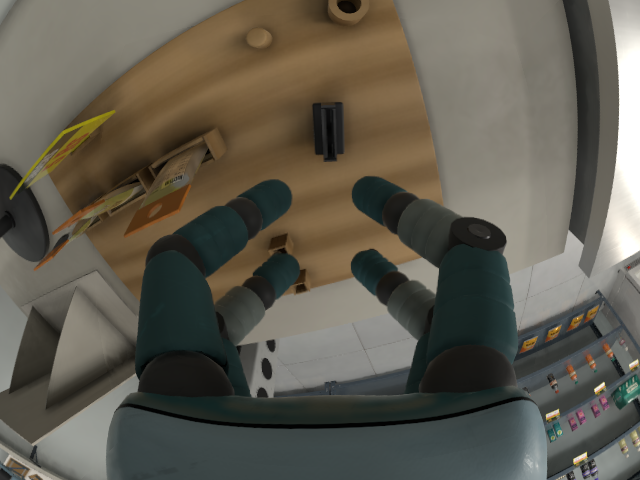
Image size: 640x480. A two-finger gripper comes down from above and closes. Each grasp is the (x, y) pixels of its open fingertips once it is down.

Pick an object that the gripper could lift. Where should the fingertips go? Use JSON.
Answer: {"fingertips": [[251, 59], [273, 19]]}

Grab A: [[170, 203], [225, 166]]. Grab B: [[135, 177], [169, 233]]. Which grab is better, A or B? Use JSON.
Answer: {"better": "B", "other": "finger_hits_object"}

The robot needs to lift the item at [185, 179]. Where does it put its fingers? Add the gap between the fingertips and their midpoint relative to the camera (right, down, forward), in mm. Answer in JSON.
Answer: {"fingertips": [[148, 174], [183, 224]], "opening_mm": 46, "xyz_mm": [-112, -29, 189]}

